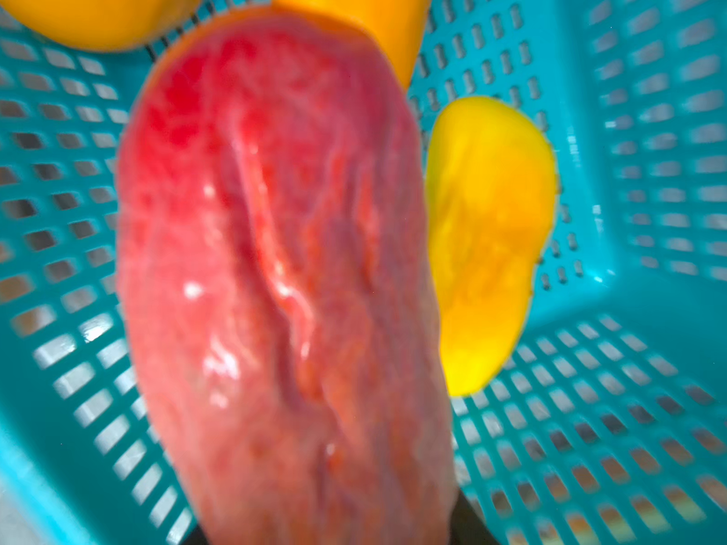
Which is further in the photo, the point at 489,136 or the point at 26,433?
the point at 489,136

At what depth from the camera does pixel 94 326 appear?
105 mm

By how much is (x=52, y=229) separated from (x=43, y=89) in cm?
5.4

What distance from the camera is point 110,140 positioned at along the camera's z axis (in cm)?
12.6

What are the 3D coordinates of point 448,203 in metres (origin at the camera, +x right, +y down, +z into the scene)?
(0.033, -0.025, 0.121)

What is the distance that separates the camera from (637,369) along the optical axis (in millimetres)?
144

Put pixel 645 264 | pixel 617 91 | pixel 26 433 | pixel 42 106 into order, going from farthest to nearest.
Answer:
pixel 645 264 → pixel 617 91 → pixel 42 106 → pixel 26 433

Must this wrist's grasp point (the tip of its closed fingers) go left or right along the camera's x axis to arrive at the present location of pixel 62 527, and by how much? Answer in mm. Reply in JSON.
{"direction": "left", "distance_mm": 81}

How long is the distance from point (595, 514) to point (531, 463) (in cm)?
2.2

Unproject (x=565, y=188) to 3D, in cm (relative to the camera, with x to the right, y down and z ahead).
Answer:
(10.3, -4.1, 16.5)

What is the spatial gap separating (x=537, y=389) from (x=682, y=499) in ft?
0.167

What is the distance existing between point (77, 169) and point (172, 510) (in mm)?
127

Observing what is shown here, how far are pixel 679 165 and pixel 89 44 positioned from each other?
0.758 ft

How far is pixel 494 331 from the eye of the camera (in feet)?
0.431

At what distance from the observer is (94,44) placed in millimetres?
105

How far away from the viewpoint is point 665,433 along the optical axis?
124mm

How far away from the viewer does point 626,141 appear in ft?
0.467

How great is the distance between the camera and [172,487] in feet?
0.367

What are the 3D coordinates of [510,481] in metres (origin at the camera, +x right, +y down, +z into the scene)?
(0.058, 0.078, 0.128)

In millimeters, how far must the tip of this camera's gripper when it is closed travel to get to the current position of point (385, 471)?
44

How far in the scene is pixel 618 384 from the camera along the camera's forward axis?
0.465 ft

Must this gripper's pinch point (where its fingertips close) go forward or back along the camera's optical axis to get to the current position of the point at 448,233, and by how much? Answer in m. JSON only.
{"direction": "forward", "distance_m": 0.026}

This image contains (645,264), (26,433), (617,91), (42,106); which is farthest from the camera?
(645,264)

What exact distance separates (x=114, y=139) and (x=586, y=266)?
242 mm

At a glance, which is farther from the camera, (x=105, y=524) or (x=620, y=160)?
(x=620, y=160)

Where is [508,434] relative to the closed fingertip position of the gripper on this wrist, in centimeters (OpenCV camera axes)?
(7.0, 1.8, 4.6)

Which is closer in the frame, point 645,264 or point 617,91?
point 617,91
